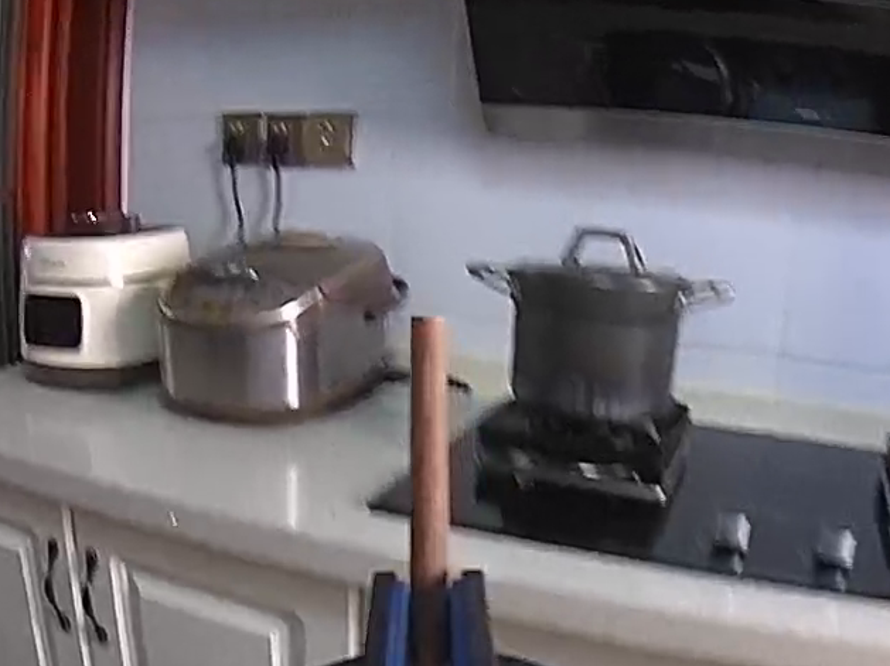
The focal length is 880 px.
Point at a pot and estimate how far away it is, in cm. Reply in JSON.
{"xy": [593, 333], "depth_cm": 89.2}
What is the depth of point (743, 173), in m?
1.126
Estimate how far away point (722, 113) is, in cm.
101.2
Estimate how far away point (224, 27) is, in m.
1.382
